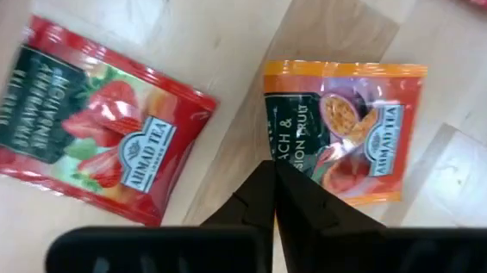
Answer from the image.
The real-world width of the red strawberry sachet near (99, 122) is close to 0.07 m.
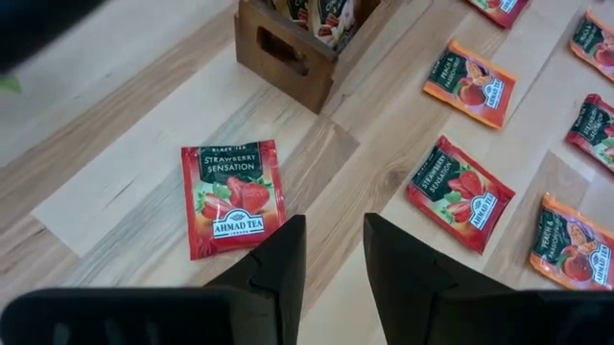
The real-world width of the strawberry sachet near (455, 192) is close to 0.07 m.
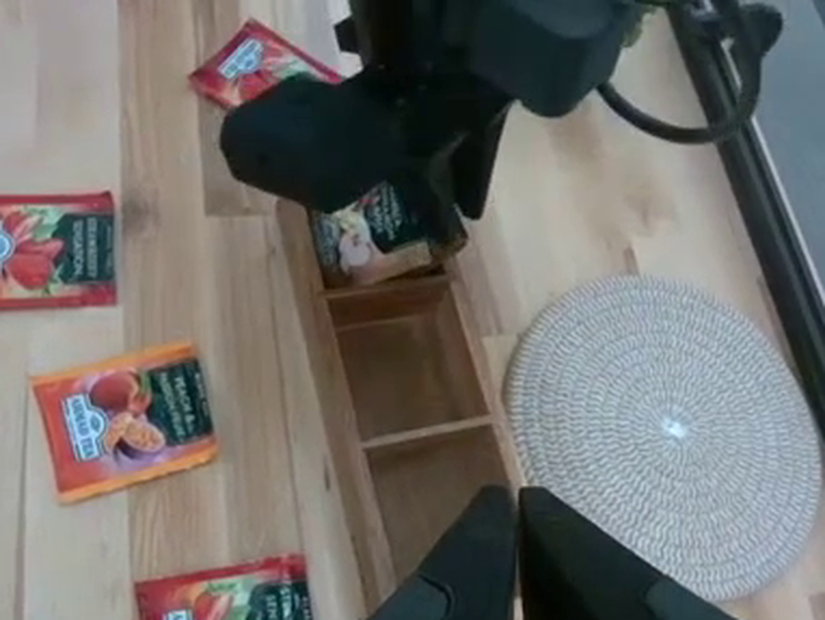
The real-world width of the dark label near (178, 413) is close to 0.03 m.
